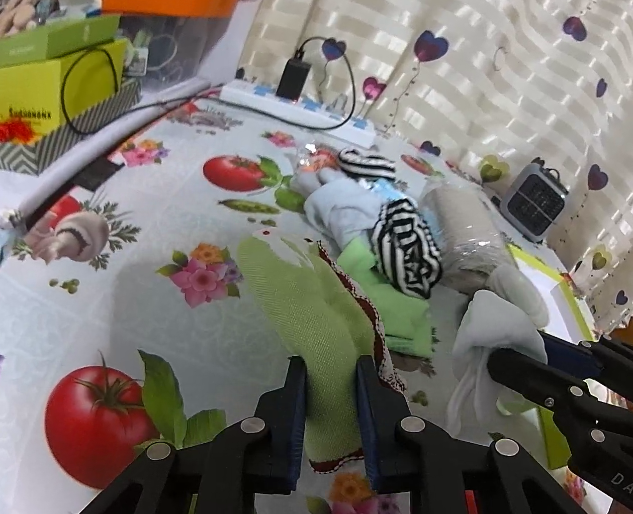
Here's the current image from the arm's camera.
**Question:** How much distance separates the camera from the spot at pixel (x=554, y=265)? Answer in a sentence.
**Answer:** The camera is 50 cm from the spot at pixel (x=554, y=265).

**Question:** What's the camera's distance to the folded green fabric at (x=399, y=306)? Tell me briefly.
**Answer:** Roughly 22 cm from the viewpoint.

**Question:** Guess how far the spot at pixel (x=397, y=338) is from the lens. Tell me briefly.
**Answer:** About 21 cm.

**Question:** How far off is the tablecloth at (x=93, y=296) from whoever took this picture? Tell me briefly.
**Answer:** Depth: 16 cm.

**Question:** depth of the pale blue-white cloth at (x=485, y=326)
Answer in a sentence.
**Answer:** I'd estimate 13 cm.

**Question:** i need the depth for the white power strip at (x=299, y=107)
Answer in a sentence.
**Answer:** The white power strip at (x=299, y=107) sits about 44 cm away.

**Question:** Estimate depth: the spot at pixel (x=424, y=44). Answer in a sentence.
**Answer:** I'd estimate 43 cm.

